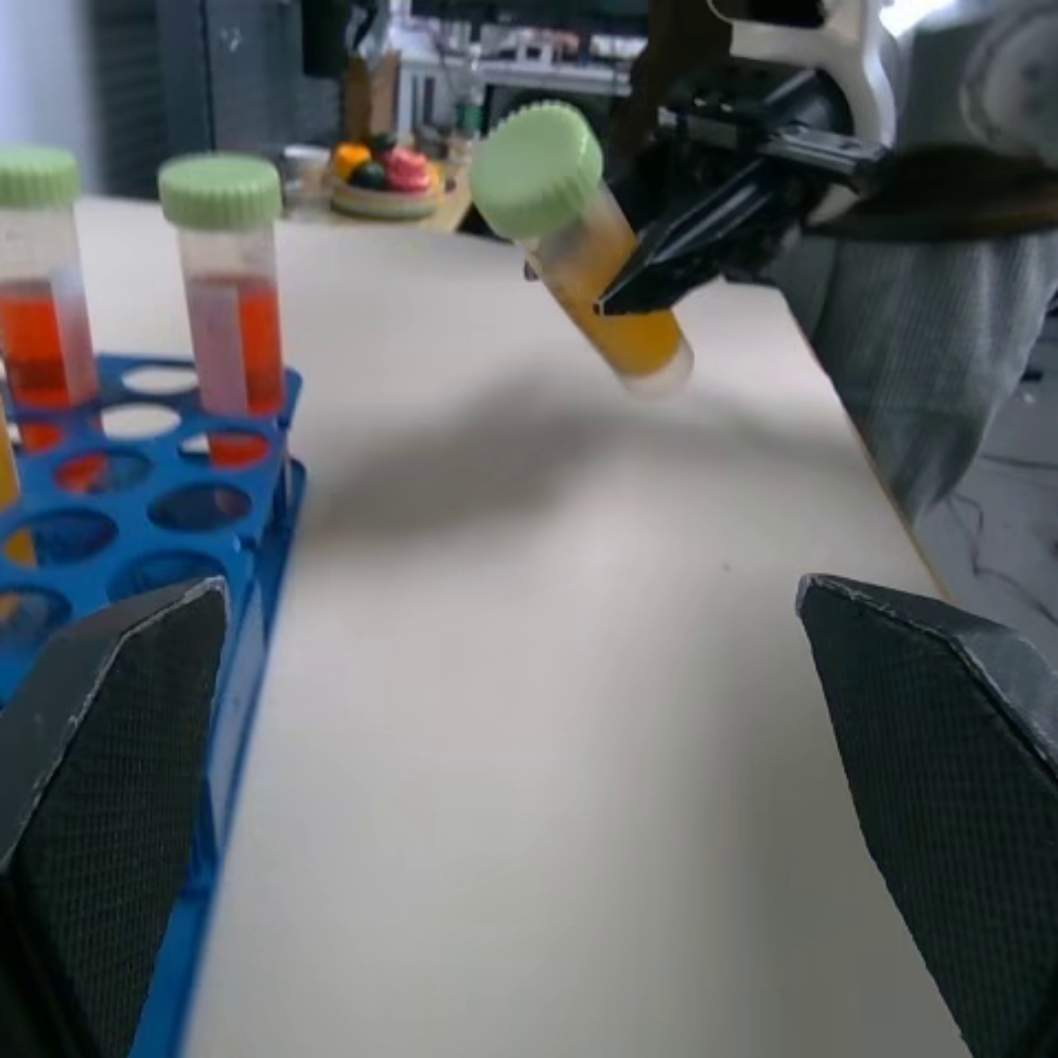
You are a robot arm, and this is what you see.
Could a parallel gripper set to 0.6 in close around the green cap at pixel (x=536, y=170)? Yes or no?
Answer: No.
